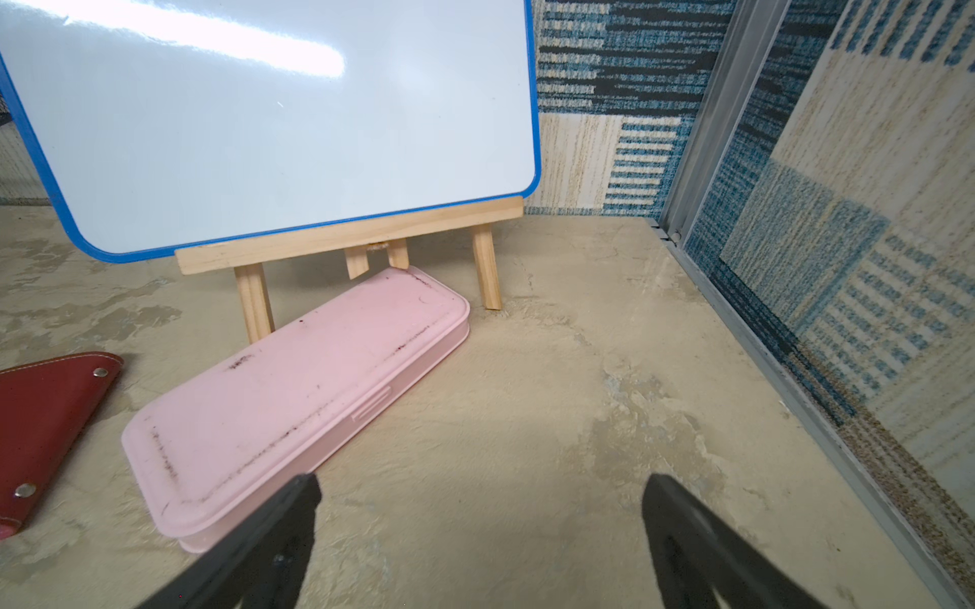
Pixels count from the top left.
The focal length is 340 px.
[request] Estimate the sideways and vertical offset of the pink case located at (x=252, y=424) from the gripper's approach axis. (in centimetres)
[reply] 12.6 centimetres to the left; 5.1 centimetres down
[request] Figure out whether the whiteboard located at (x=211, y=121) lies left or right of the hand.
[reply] left
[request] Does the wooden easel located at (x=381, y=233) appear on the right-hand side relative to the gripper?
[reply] no
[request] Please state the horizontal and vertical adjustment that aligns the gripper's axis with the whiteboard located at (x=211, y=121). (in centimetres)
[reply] 16.0 centimetres to the left; 8.6 centimetres up
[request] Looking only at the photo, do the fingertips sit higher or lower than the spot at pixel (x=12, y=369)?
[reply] lower
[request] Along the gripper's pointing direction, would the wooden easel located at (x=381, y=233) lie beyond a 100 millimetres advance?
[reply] yes
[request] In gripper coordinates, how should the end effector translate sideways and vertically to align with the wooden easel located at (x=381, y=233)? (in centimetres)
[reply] 7.1 centimetres to the left; 2.2 centimetres up
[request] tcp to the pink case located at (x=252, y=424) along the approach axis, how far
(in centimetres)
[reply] 7.5 centimetres
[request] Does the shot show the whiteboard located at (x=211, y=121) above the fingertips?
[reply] yes
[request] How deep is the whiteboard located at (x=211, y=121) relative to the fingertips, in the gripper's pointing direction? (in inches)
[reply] 6.3 inches
